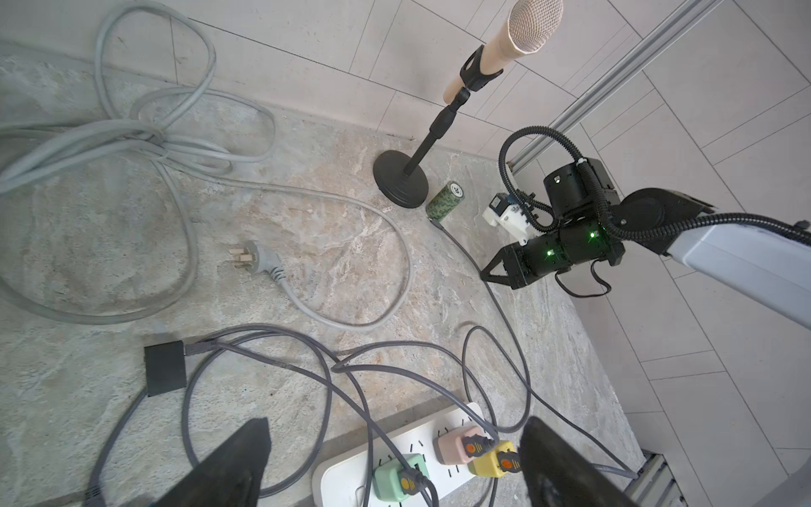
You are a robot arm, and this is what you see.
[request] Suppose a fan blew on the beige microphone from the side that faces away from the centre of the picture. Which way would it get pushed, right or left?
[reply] Left
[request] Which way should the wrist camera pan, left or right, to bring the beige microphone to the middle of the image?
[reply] Right
